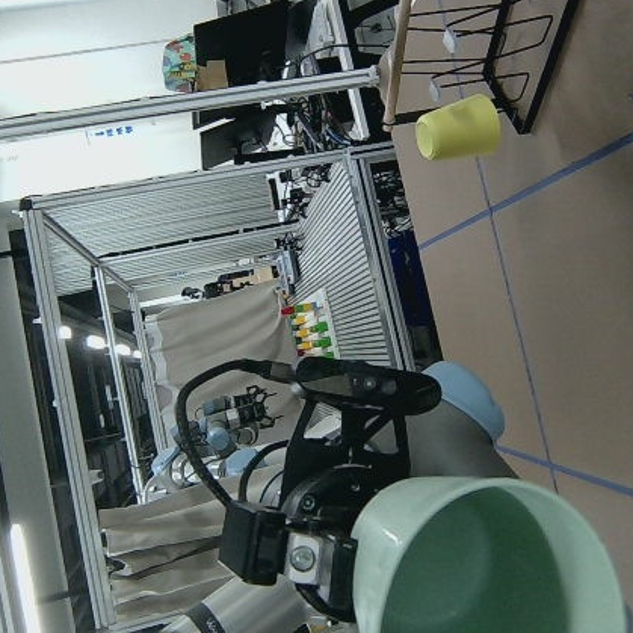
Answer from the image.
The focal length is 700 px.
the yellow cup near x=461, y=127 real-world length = 10 cm
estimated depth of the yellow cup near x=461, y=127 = 84 cm
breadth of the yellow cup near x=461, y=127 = 6 cm
